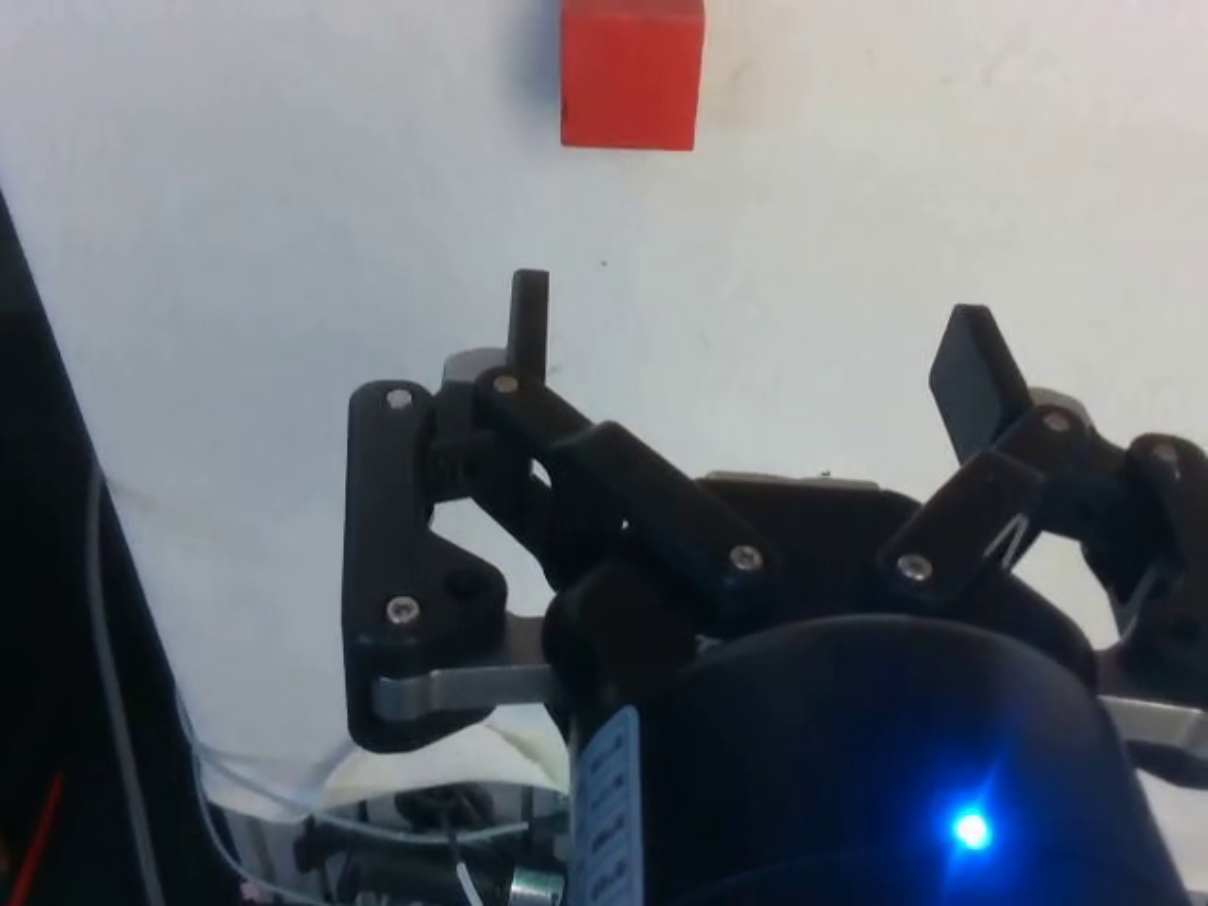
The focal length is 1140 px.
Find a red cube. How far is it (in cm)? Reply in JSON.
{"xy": [629, 74], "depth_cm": 40.6}
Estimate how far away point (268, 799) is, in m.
0.836
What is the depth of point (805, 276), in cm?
52.3
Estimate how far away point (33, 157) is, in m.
0.483
